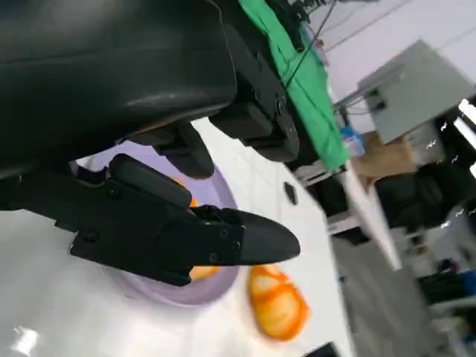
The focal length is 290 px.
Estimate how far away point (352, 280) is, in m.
2.505
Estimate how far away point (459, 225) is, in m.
4.917
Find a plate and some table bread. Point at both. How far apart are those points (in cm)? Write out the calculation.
Plate: pixel (182, 294), depth ≈ 26.6 cm
Table bread: pixel (277, 305), depth ≈ 34.6 cm
Offset in the image plane ≈ 10.5 cm
Depth offset = 34.6 − 26.6 = 8.0 cm
Distance = √(offset in the image plane² + depth offset²) = √(10.5² + 8.0²) = 13.2 cm
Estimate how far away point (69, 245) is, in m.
0.213
